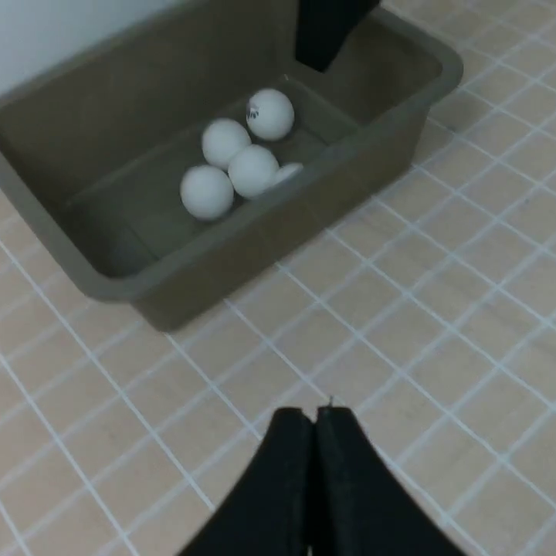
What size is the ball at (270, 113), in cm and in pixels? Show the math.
Physical size ≈ 4.1 cm
Edges: (270, 89), (270, 140)
Apparent size = 140 - 89 = 51 px
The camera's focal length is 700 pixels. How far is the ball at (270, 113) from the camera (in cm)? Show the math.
Distance = focal length × physical size / apparent size = 700 × 4.1 / 51 = 56.3 cm
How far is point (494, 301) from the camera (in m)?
0.472
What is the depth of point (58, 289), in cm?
52.1
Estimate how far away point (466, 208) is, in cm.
52.7
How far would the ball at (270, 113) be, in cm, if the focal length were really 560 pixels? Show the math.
Distance = focal length × physical size / apparent size = 560 × 4.1 / 51 = 45.0 cm
